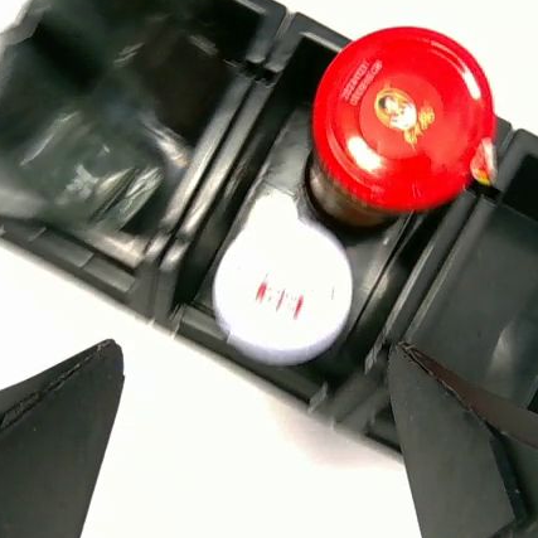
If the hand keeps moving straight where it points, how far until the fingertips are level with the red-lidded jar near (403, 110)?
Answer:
The remaining forward travel before the fingers are even with the red-lidded jar near (403, 110) is 80 mm.
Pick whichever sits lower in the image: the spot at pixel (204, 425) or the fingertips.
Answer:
In the image, the spot at pixel (204, 425) appears lower than the fingertips.
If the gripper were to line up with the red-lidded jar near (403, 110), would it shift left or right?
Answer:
Relative to the gripper, the red-lidded jar near (403, 110) is on the right.
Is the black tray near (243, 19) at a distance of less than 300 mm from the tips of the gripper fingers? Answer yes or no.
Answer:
Yes
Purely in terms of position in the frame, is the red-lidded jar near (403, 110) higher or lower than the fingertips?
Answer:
In the frame, the red-lidded jar near (403, 110) appears higher than the fingertips.
